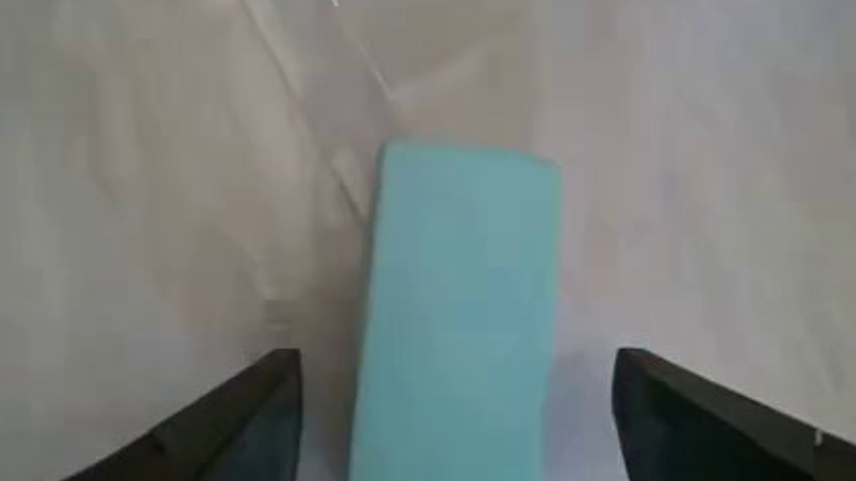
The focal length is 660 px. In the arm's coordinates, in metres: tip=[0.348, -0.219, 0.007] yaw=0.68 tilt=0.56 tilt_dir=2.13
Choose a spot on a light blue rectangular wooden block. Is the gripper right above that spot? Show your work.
Light blue rectangular wooden block: pixel (455, 339)
Where the gripper would land: (451, 387)
Gap right in the image ≈ -0.001 m
Gap up in the image ≈ 0.007 m
Image right, in the arm's axes = (cos(yaw), sin(yaw)) = (cos(0.68), sin(0.68)) = (0.778, 0.629)
Image up, in the arm's axes = (-sin(yaw), cos(yaw)) = (-0.629, 0.778)
Move = gap right × image right + gap up × image up = -0.001 × (0.778, 0.629) + 0.007 × (-0.629, 0.778) = (-0.005, 0.005) m
New position = tip + move = (0.348, -0.219) + (-0.005, 0.005) = (0.343, -0.214) m
Length of the move = √((-0.005)² + 0.005²) = 0.007 m
Lined up (within 0.02 m)? 0.007 < 0.02, so yes
